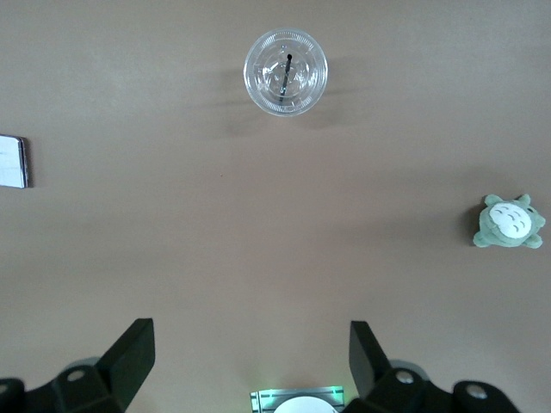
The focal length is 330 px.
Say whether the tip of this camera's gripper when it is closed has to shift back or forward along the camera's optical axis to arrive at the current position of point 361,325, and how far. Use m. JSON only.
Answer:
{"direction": "back", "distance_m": 0.024}

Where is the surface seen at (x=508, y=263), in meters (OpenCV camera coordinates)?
(0.429, 0.104, 0.613)

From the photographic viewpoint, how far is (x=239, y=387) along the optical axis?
0.697m

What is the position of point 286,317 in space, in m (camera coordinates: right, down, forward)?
(0.017, 0.215, 0.648)

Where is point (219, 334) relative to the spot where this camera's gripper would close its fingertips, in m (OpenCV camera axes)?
(-0.105, 0.191, 0.495)

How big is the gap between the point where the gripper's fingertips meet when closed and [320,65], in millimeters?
322

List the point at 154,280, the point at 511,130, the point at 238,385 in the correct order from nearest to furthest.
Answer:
the point at 511,130, the point at 154,280, the point at 238,385

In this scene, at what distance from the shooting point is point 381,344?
0.665 m

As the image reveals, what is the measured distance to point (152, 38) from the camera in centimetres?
51.0

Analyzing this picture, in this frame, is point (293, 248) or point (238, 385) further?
point (238, 385)

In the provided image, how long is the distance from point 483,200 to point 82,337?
0.807 m

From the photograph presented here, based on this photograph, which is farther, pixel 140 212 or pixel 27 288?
pixel 27 288

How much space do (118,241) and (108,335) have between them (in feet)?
0.683

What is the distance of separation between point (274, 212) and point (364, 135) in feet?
0.656

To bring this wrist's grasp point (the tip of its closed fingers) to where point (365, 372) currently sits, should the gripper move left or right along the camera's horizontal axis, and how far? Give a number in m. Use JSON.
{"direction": "right", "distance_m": 0.043}

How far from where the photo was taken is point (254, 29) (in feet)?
1.661

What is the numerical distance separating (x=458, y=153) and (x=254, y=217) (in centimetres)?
36.4

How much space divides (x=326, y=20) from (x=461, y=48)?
21.5 centimetres

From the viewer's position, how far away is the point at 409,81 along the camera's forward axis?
526 mm

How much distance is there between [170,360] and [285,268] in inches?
12.35

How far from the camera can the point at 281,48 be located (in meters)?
0.380

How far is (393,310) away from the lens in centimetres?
64.2

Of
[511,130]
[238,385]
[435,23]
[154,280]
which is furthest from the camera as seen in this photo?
[238,385]

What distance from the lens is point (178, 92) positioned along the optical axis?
0.533m

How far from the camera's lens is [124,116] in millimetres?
543

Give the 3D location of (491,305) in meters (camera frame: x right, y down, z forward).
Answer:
(0.413, 0.190, 0.639)

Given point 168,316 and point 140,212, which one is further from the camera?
point 168,316
